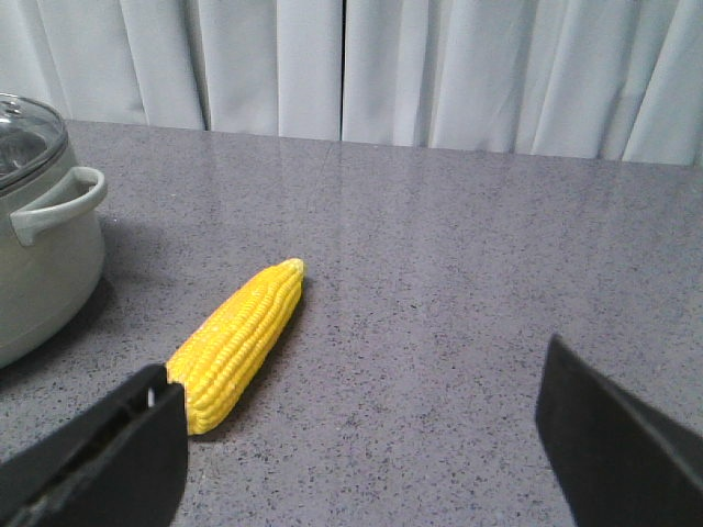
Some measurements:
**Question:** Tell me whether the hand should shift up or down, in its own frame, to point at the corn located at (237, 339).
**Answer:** Go down.

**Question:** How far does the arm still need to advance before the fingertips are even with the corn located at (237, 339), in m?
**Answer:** Approximately 0.222 m.

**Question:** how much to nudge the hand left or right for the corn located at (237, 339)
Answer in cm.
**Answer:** 7.9 cm to the left, roughly.

